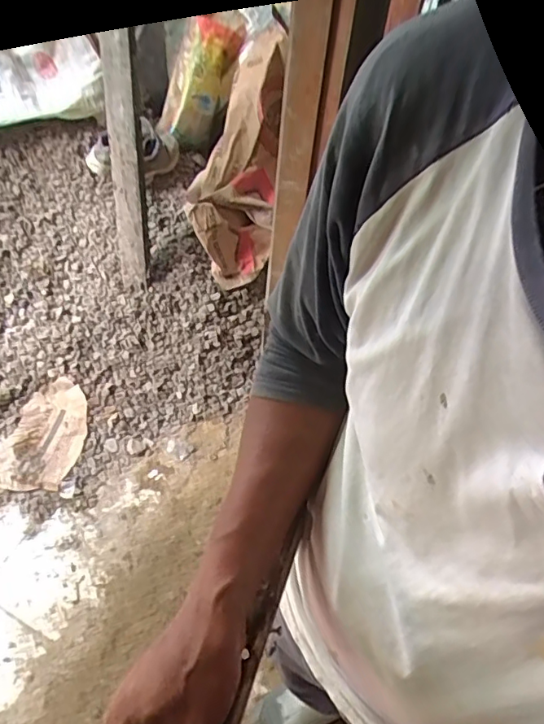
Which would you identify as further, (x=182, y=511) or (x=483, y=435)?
(x=182, y=511)

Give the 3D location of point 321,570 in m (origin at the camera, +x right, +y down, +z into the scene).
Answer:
(0.040, 0.168, 0.435)

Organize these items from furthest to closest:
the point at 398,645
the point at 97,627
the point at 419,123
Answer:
the point at 97,627 > the point at 398,645 > the point at 419,123

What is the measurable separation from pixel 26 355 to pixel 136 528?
2.064 ft

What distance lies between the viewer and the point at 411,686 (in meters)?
0.360

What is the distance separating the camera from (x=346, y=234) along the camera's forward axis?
0.977 ft

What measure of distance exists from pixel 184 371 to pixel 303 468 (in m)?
1.241

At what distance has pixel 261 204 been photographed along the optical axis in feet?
5.448

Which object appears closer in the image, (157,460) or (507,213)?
(507,213)

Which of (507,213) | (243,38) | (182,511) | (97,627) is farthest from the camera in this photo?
(243,38)

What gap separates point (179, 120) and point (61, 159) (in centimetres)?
38.8

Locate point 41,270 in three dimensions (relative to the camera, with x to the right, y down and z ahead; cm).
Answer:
(-71.7, -28.6, 168.9)

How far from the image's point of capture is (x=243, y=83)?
1.604 m

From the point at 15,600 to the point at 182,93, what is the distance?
1.533 meters

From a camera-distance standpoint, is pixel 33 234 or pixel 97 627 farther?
pixel 33 234

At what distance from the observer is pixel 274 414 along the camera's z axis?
449mm

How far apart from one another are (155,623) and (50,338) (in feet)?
2.869

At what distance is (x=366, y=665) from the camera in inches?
15.60

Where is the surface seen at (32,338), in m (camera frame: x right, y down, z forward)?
(-0.733, -0.071, 1.656)

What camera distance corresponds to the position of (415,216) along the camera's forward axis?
266mm

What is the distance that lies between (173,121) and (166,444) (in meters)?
1.020

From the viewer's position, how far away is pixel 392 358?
288 millimetres

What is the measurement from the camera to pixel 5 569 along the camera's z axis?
1391 mm
